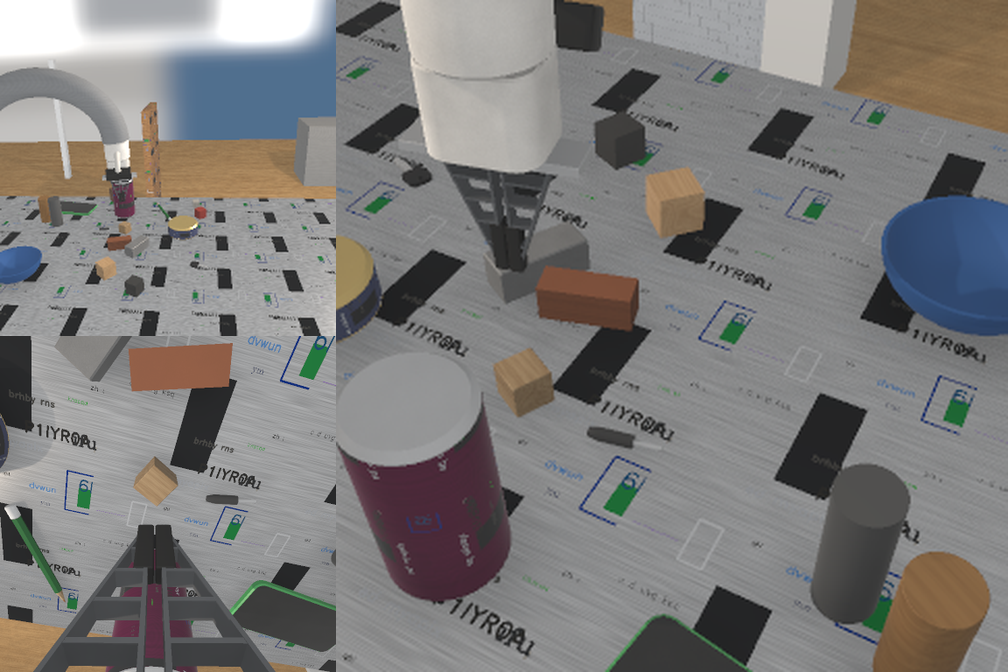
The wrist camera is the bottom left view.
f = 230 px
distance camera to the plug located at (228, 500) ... 8.3 inches
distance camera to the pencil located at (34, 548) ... 9.0 inches
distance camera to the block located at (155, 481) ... 7.1 inches
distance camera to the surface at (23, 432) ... 7.2 inches
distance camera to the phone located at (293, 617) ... 11.4 inches
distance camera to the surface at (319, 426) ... 7.6 inches
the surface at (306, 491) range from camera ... 8.6 inches
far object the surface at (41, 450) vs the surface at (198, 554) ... The surface at (198, 554)
